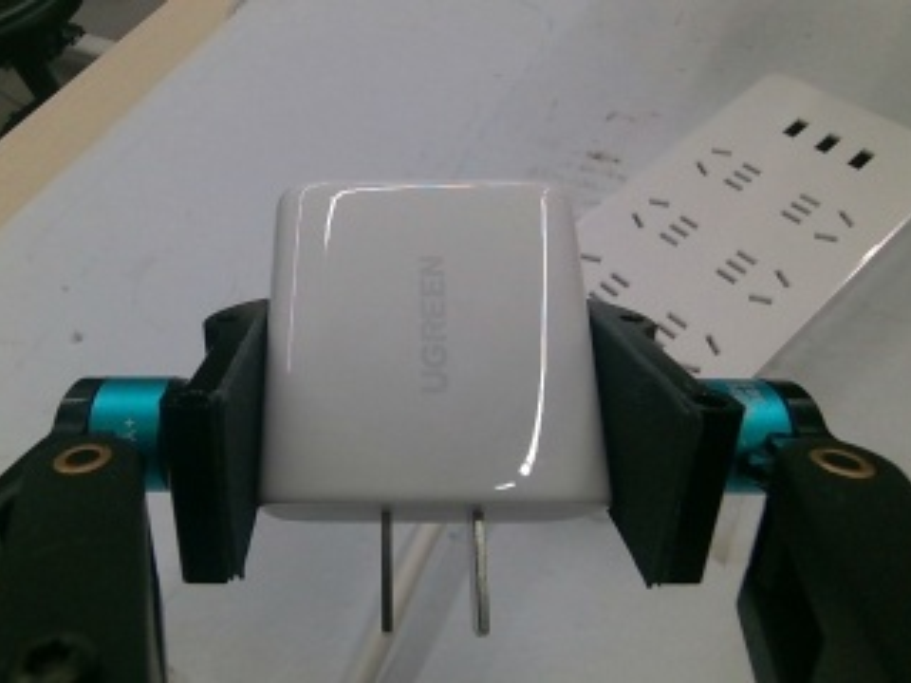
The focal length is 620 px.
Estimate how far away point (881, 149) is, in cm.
25.5
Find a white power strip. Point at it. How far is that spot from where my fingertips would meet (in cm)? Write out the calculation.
Where the fingertips would meet: at (420, 382), depth ≈ 11.4 cm
White power strip: at (730, 240), depth ≈ 23.9 cm
Forward = object depth - fingertip depth = 23.9 - 11.4 = 12.5 cm
Right of the fingertips ≈ 13.2 cm
Down from the fingertips ≈ -4.7 cm
Distance = sqrt(forward^2 + right^2 + down^2) = sqrt(12.5^2 + 13.2^2 + (-4.7)^2) = 18.8 cm
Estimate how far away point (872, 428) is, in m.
0.224
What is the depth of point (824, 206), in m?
0.243
